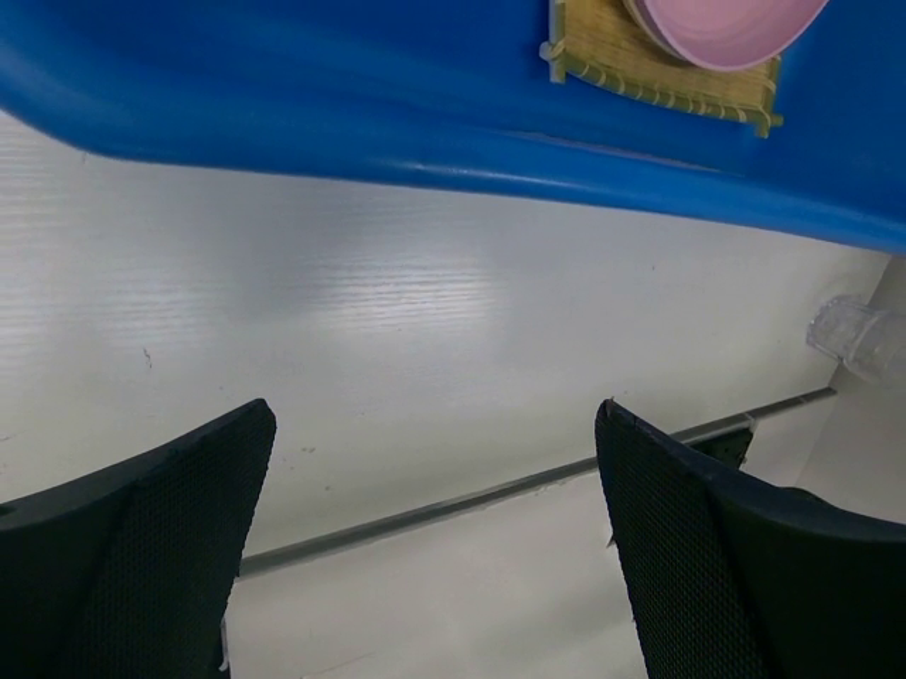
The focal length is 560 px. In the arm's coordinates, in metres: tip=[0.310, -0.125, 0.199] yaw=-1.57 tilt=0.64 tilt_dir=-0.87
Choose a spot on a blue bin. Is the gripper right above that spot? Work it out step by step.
Blue bin: pixel (411, 92)
Going straight down, the gripper lands at: (267, 231)
Gap right in the image ≈ 0.079 m
Gap up in the image ≈ 0.066 m
Image right, in the arm's axes = (cos(yaw), sin(yaw)) = (cos(-1.57), sin(-1.57)) = (0.001, -1.000)
Image up, in the arm's axes = (-sin(yaw), cos(yaw)) = (1.000, 0.001)
Move = gap right · image right + gap up · image up = 0.079 · (0.001, -1.000) + 0.066 · (1.000, 0.001) = (0.066, -0.079) m
Target = tip + move = (0.310, -0.125) + (0.066, -0.079) = (0.376, -0.204) m
Length of the move = √(0.066² + (-0.079)²) = 0.103 m
Lined up (within 0.02 m)? 0.103 ≥ 0.02, so no
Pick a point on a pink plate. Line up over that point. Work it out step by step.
Pink plate: pixel (715, 34)
Going straight down, the gripper lands at: (267, 231)
Gap right in the image ≈ 0.273 m
Gap up in the image ≈ 0.096 m
Image right, in the arm's axes = (cos(yaw), sin(yaw)) = (cos(-1.57), sin(-1.57)) = (0.001, -1.000)
Image up, in the arm's axes = (-sin(yaw), cos(yaw)) = (1.000, 0.001)
Move = gap right · image right + gap up · image up = 0.273 · (0.001, -1.000) + 0.096 · (1.000, 0.001) = (0.096, -0.273) m
Target = tip + move = (0.310, -0.125) + (0.096, -0.273) = (0.406, -0.398) m
Length of the move = √(0.096² + (-0.273)²) = 0.289 m
Lined up before moving (within 0.02 m)? 0.289 ≥ 0.02, so no
